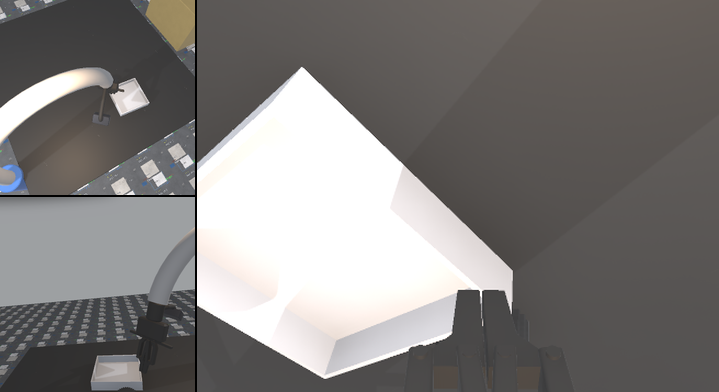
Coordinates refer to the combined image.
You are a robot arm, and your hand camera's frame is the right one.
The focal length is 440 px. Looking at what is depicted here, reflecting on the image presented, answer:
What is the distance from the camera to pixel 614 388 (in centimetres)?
27.3

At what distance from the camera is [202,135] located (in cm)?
17.6

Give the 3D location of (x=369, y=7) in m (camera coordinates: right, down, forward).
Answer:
(-0.027, -0.058, 0.135)

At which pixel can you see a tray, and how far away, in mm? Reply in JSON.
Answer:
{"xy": [322, 238], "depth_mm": 205}

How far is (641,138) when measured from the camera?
155 millimetres

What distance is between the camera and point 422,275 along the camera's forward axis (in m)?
0.22

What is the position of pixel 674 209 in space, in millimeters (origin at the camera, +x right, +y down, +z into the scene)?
(85, 5, 174)

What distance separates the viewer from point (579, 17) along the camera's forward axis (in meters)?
0.13

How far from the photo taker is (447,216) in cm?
18.4

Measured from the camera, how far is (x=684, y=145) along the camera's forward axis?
15.5 centimetres

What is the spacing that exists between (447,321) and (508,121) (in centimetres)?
10.5

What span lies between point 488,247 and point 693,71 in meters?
0.11

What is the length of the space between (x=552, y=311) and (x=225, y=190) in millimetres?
165

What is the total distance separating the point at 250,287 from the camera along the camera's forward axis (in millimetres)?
238

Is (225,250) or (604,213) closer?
(604,213)

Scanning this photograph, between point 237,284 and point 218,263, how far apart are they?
0.01 metres

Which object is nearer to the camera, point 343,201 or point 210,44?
point 210,44

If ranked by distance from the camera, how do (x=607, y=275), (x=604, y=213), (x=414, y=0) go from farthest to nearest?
1. (x=607, y=275)
2. (x=604, y=213)
3. (x=414, y=0)
